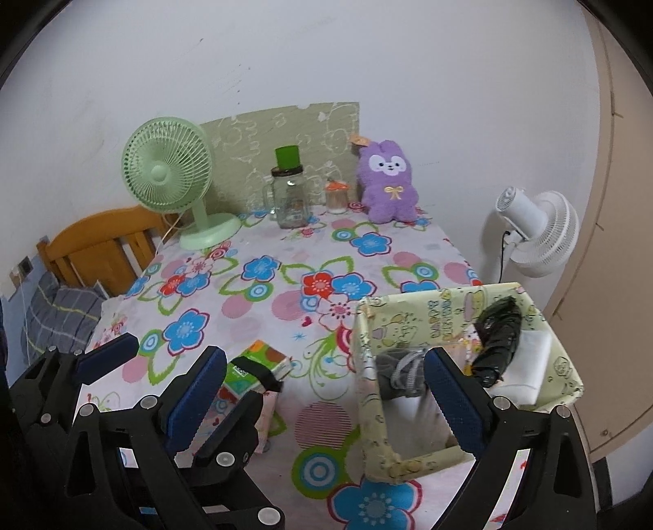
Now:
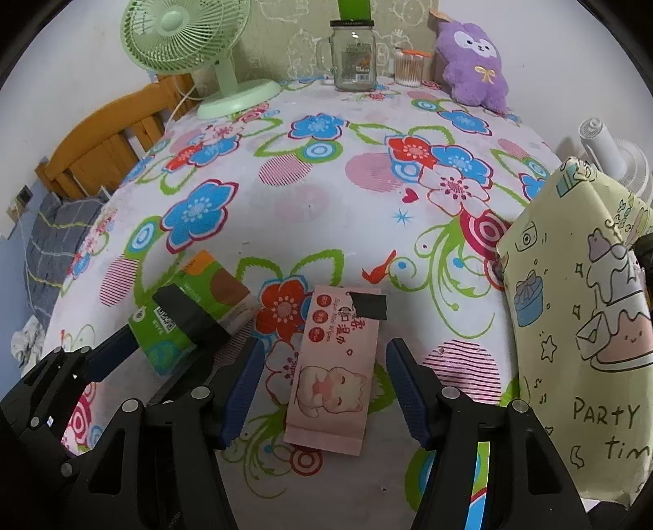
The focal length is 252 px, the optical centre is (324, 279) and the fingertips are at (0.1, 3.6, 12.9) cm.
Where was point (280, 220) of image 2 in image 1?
[233, 340]
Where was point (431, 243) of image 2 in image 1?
[313, 350]
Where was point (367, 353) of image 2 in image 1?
[269, 407]
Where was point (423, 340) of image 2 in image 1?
[301, 402]
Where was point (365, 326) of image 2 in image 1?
[269, 394]
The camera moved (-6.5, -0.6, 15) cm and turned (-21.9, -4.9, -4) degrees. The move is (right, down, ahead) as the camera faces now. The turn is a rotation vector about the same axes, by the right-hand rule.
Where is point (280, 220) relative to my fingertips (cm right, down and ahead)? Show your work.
In image 1: (233, 340)
Lens distortion: too large to triangulate
Estimated depth ≈ 19.1 cm
Right of the camera = (x − centre x) × depth ÷ focal length = (280 − 324) × 19.1 ÷ 252 = -3.3 cm
Down from the camera = (y − centre y) × depth ÷ focal length = (220 − 279) × 19.1 ÷ 252 = -4.5 cm
From the fingertips = (right, down, depth) − fingertips = (-3.3, -4.5, 19.1) − (0.1, 3.6, 12.9) = (-3.4, -8.1, 6.2) cm
Would closing now pinch that exact spot? no
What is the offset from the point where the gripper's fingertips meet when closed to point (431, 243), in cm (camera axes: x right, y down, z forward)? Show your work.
In image 1: (313, 350)
Lens distortion: too large to triangulate
Estimated depth ≈ 16.7 cm
Right of the camera ≈ 7.6 cm
Down from the camera ≈ -2.6 cm
From the fingertips = (right, down, depth) − fingertips = (7.6, -2.6, 16.7) − (0.1, 3.6, 12.9) = (7.5, -6.2, 3.8) cm
Would closing now pinch that exact spot? no
